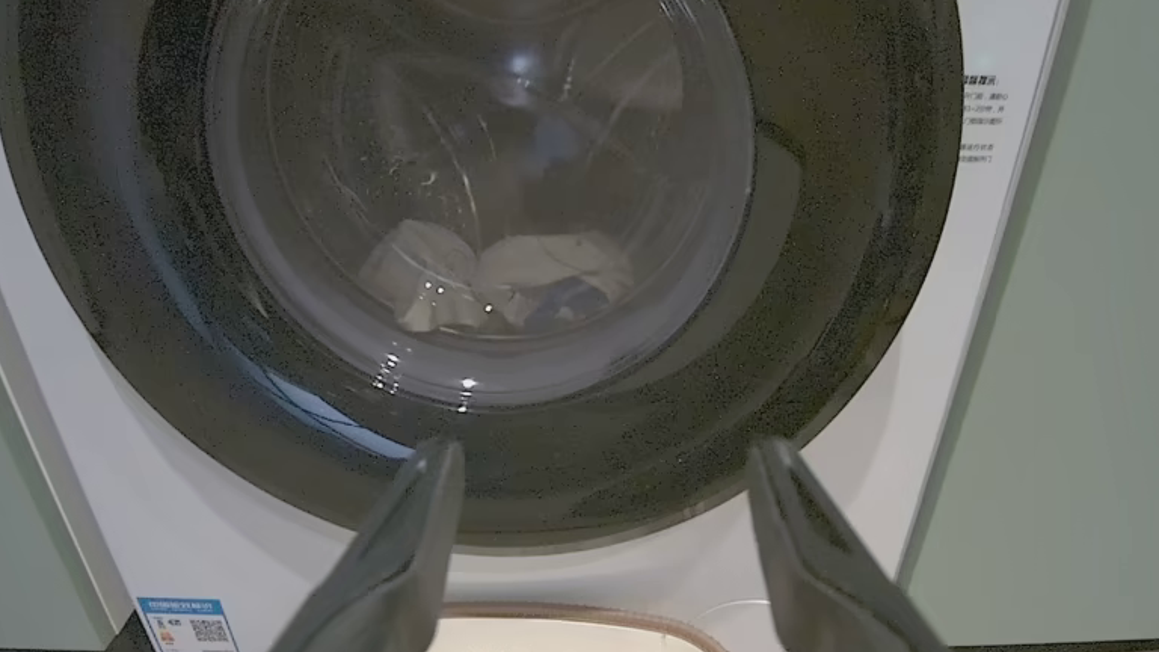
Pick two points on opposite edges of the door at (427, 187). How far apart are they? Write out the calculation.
Actual size ≈ 47.0 cm
Endpoints: (15, 187), (951, 187)
Size in pixels = 951 - 15 = 936 px
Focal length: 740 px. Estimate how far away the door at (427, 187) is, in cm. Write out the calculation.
Distance from the camera = focal length * actual size / size in pixels = 740 * 47.0 / 936 = 37.2 cm
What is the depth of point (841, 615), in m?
0.076
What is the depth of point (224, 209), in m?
0.420
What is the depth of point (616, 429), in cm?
46.0
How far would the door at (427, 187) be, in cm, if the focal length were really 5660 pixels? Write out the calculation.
Distance from the camera = focal length * actual size / size in pixels = 5660 * 47.0 / 936 = 284.2 cm
